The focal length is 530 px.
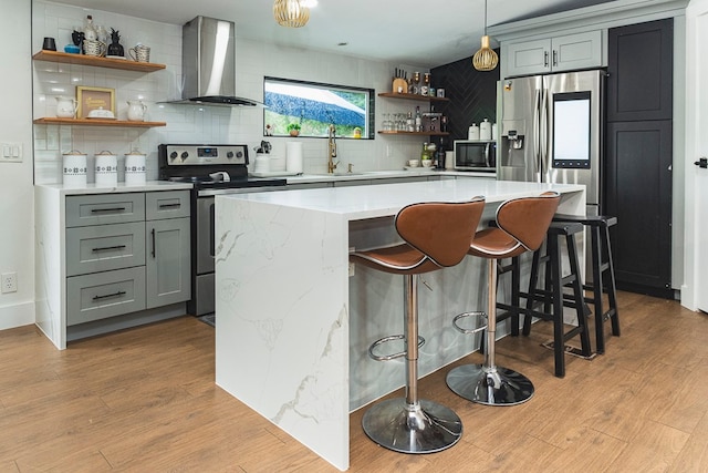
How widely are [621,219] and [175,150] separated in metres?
3.58

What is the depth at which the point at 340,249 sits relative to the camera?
183cm

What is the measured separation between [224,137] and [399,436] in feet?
10.8

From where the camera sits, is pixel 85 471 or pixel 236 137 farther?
pixel 236 137

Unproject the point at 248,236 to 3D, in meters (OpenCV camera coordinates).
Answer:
(-0.46, 0.00, 2.30)

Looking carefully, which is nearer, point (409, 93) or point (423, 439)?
point (423, 439)

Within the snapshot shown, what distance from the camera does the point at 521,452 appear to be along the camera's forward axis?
6.44 ft

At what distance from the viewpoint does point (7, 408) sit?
7.69 feet

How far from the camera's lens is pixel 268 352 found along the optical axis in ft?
7.32

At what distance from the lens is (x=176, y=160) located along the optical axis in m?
4.15

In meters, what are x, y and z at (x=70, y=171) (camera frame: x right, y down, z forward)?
(-1.82, -0.42, 3.41)

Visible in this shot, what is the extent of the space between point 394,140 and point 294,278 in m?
4.27

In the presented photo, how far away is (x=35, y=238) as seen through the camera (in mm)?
3541

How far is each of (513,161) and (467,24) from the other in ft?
4.16

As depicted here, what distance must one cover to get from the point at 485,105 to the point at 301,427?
4.62m

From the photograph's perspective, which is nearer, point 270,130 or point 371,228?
point 371,228

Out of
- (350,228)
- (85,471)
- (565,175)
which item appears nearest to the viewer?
(85,471)

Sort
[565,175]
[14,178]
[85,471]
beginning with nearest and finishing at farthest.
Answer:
[85,471] < [14,178] < [565,175]

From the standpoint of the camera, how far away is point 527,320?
10.8 ft

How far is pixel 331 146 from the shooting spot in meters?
5.39

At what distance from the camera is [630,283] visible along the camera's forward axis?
14.1ft

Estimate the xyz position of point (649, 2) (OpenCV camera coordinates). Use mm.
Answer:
(2185, -1723, 3928)

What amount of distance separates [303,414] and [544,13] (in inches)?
158
